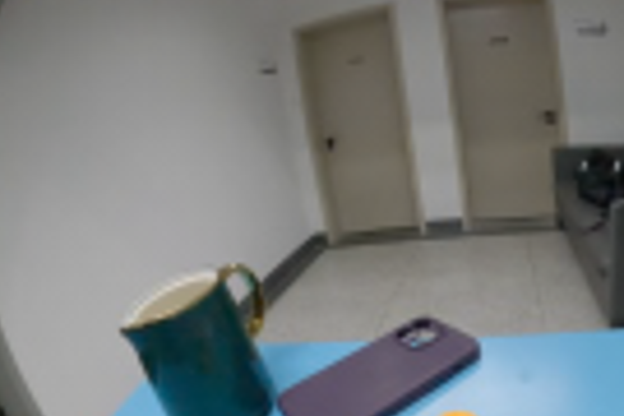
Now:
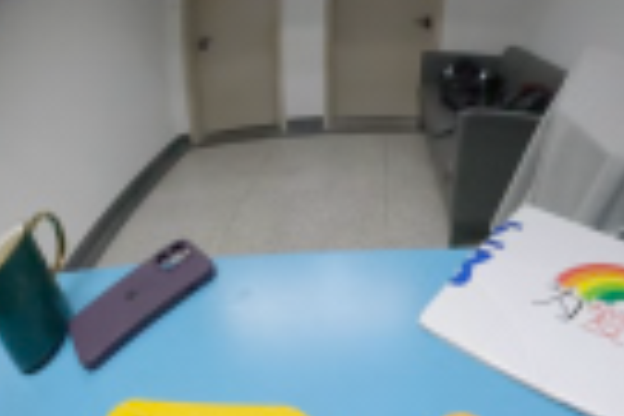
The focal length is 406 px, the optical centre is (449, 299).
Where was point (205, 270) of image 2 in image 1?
[471, 349]
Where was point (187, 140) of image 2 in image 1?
[323, 240]
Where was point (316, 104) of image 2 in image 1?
[454, 205]
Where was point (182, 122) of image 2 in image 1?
[317, 221]
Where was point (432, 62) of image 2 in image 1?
[563, 158]
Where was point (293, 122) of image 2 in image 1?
[432, 224]
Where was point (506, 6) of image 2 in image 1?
[621, 93]
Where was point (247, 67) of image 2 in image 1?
[379, 168]
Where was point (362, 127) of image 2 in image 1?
[501, 227]
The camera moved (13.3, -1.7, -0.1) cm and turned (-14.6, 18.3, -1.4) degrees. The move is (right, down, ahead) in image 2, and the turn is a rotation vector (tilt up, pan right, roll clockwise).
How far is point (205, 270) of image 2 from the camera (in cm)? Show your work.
Match in image 1: (471, 349)
Lens distortion: too large to triangulate
Depth by eye ≈ 31.9 cm
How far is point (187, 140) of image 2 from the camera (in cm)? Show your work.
Match in image 1: (323, 240)
Lens distortion: too large to triangulate
Depth by eye ≈ 281.1 cm
